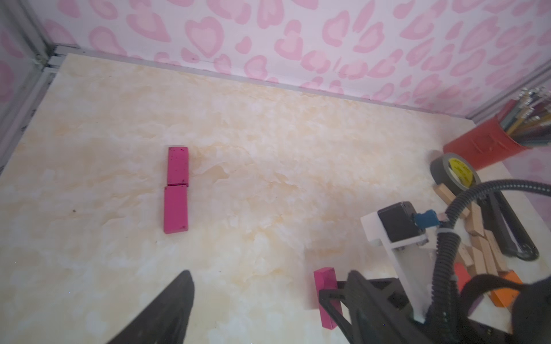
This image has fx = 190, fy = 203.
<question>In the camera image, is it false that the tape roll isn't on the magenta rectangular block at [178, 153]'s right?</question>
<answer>yes</answer>
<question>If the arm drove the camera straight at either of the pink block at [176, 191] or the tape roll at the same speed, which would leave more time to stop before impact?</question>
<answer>the tape roll</answer>
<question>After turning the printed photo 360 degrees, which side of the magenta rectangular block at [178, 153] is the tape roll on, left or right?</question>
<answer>right</answer>
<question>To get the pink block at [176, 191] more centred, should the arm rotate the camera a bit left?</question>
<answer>yes</answer>
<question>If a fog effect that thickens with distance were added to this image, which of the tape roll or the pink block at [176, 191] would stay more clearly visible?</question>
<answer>the pink block</answer>
